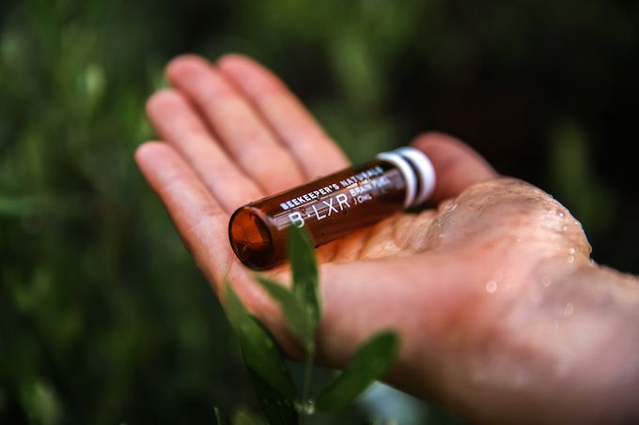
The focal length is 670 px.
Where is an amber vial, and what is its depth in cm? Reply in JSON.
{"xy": [332, 205], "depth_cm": 20.4}
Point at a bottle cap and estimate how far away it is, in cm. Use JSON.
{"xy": [413, 174], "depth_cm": 23.3}
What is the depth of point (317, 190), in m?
0.204
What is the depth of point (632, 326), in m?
0.171
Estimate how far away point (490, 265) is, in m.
0.175
